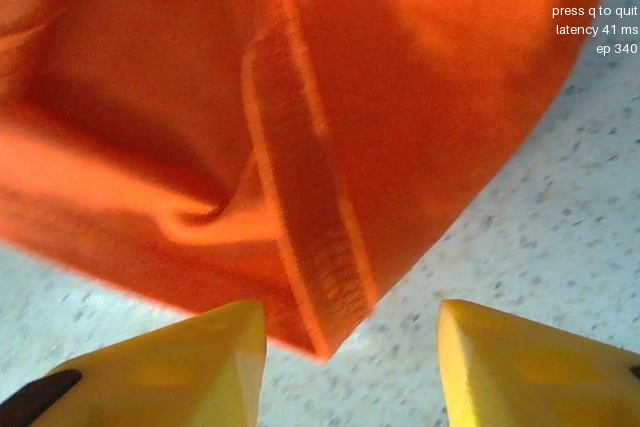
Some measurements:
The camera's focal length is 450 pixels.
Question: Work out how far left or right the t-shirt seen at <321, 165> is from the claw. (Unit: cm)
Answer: Left: 0.7 centimeters

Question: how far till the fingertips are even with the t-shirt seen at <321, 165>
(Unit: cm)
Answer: Approximately 2.9 centimeters

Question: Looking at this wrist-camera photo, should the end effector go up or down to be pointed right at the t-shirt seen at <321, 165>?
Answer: Up

